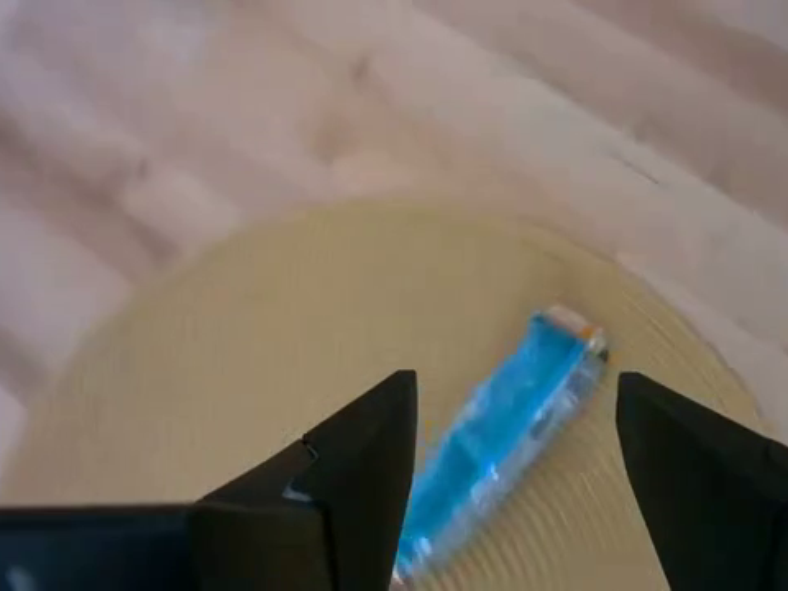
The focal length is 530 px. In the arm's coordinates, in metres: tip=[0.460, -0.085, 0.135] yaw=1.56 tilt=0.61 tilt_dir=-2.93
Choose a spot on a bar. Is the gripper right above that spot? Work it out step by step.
Bar: pixel (506, 434)
Going straight down, the gripper lands at: (536, 410)
Gap right in the picture ≈ -0.012 m
Gap up in the picture ≈ -0.009 m
Picture right, in the arm's axes = (cos(yaw), sin(yaw)) = (cos(1.56), sin(1.56)) = (0.011, 1.000)
Picture up, in the arm's axes = (-sin(yaw), cos(yaw)) = (-1.000, 0.011)
Move = gap right × picture right + gap up × picture up = -0.012 × (0.011, 1.000) + (-0.009) × (-1.000, 0.011) = (0.009, -0.012) m
New position = tip + move = (0.460, -0.085) + (0.009, -0.012) = (0.469, -0.097) m
Length of the move = √(0.009² + (-0.012)²) = 0.015 m
Lined up (within 0.02 m)? 0.015 < 0.02, so yes
